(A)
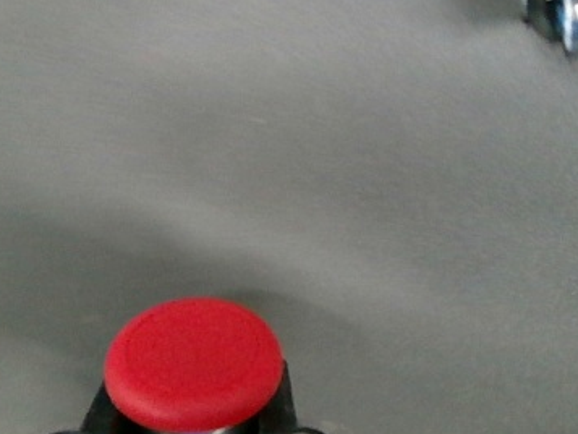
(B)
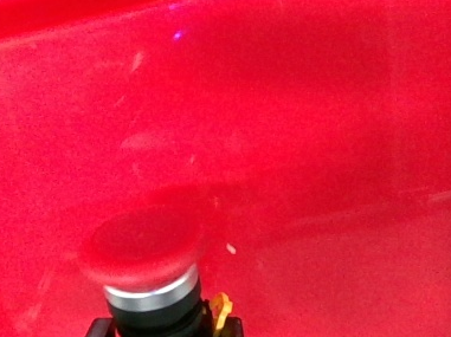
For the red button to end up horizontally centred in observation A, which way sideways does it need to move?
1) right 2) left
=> 1)
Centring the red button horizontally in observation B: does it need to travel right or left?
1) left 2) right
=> 2)
